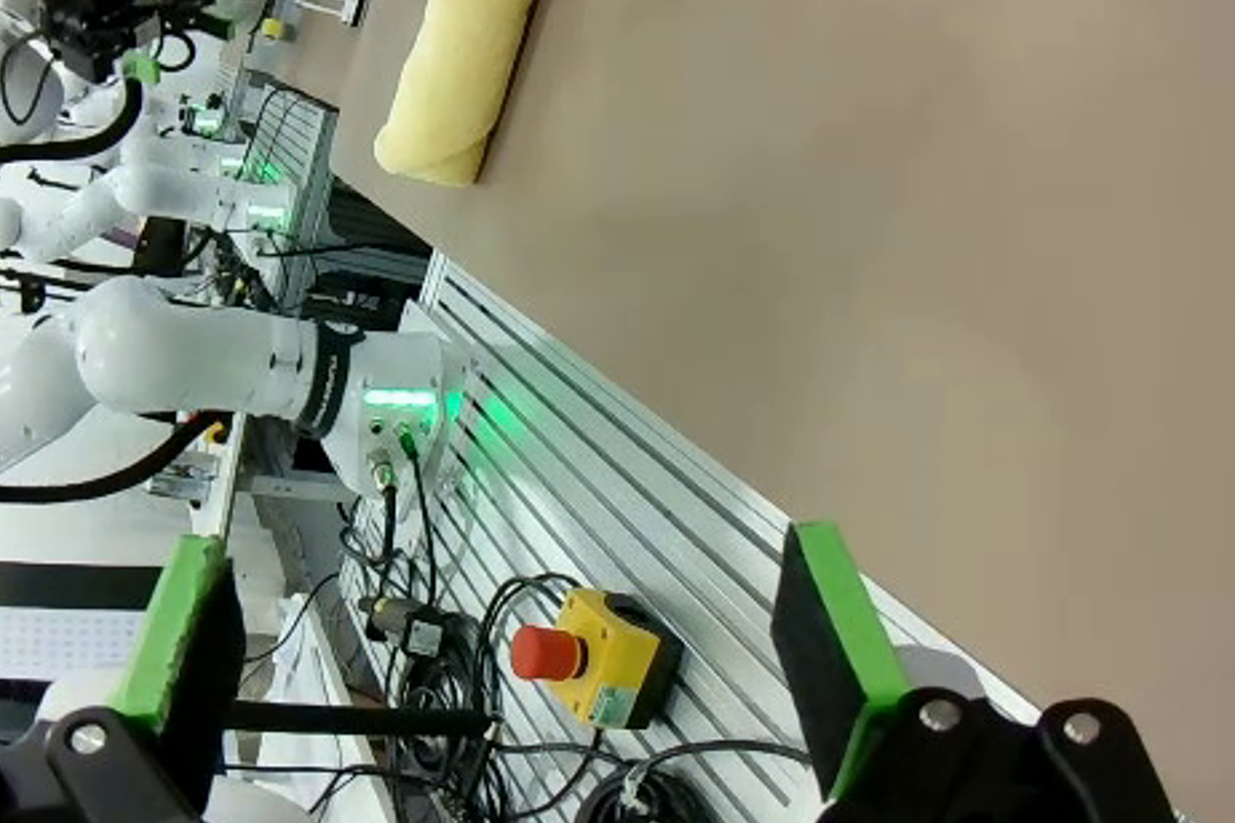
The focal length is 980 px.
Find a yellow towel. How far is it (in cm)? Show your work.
Position in the image: (466, 38)
Opposite edges: (421, 26), (520, 58)
Size in pixels = √((520 - 421)² + (58 - 26)²) = 104 px
Physical size ≈ 7.5 cm
Distance = focal length × physical size / size in pixels = 980 × 7.5 / 104 = 70.7 cm
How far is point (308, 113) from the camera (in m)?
2.150
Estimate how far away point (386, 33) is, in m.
1.030
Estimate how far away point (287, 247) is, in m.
1.973
